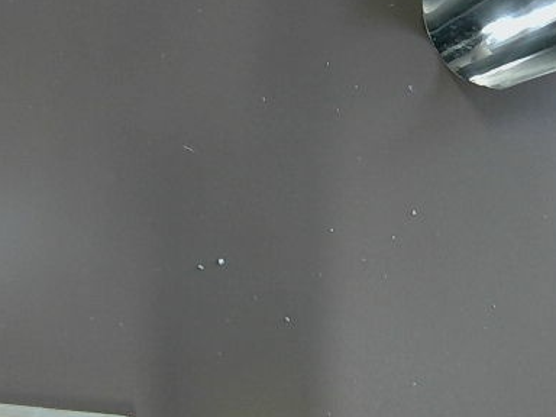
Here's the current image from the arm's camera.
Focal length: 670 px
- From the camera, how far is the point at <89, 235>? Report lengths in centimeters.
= 36.6
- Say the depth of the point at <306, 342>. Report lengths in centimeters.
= 35.1
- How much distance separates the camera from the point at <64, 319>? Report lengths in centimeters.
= 37.2
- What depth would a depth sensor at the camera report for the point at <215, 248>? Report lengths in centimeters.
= 35.5
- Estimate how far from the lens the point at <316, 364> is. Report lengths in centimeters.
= 35.1
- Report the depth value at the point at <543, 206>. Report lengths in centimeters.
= 32.6
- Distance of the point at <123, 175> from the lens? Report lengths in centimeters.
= 36.0
